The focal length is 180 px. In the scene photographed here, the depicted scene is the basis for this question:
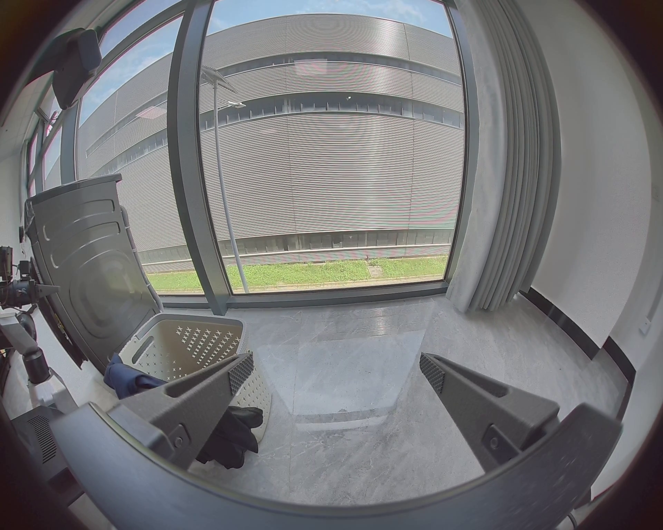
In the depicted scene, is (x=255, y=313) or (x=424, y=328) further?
(x=255, y=313)

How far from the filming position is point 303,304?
102.4 cm

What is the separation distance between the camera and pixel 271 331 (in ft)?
2.81

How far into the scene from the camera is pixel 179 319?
0.44m

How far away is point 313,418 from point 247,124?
4.051 feet

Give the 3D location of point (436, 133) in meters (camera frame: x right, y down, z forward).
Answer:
(0.557, -0.697, 0.734)

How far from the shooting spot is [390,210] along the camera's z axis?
3.005 feet

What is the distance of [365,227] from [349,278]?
1.051 ft

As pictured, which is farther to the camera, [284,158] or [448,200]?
[448,200]

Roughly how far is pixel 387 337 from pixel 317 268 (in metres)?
0.53

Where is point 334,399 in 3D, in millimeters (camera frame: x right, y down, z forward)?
(8, 474, 543)

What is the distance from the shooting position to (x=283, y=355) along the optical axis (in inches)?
28.42

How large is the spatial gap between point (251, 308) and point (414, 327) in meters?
0.92

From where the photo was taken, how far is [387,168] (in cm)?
81.6

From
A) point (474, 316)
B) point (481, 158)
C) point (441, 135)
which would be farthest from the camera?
point (474, 316)

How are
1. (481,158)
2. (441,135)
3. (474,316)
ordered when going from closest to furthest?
1. (481,158)
2. (441,135)
3. (474,316)

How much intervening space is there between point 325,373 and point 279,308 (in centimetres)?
50.3

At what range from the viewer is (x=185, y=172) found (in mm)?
617

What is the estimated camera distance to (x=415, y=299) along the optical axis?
1042 millimetres

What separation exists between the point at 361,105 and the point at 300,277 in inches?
37.99

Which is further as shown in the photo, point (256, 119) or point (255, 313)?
point (255, 313)

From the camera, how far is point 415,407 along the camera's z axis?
1.588 ft

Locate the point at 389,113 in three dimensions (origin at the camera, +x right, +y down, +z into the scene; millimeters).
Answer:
(280, -736, 688)
